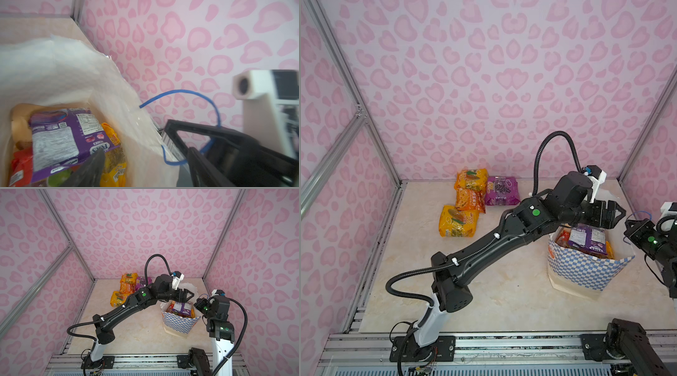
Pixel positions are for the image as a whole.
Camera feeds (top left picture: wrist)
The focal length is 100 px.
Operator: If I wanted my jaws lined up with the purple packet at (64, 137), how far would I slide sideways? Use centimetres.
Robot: left by 15.8 cm
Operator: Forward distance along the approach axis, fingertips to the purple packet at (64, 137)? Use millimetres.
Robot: approximately 90 mm
